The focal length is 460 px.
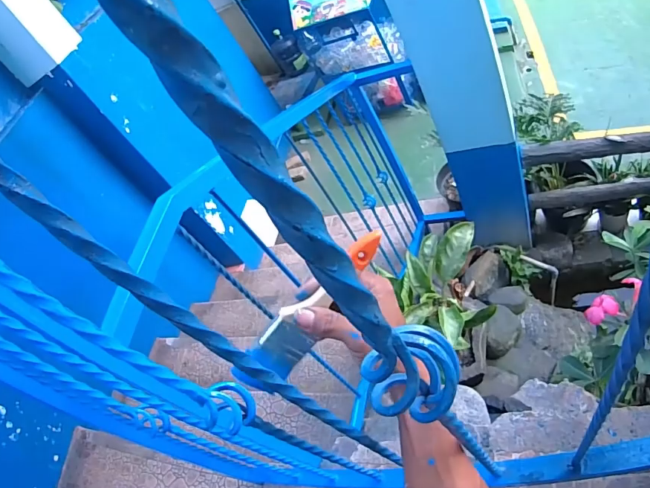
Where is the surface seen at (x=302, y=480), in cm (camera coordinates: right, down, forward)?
(-4.4, 51.1, 89.9)

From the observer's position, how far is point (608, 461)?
1.453 ft

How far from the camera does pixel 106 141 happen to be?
224.6 centimetres

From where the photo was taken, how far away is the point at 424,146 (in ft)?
11.034

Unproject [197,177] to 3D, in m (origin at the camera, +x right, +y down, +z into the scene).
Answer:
(-0.233, -0.123, 0.811)

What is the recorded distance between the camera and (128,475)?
1.567 m

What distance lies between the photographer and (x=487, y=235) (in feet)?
7.633

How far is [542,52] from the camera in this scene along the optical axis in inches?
148.89

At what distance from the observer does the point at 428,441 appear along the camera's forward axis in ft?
1.241

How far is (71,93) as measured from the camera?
1.989 metres

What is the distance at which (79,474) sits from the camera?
5.512 ft
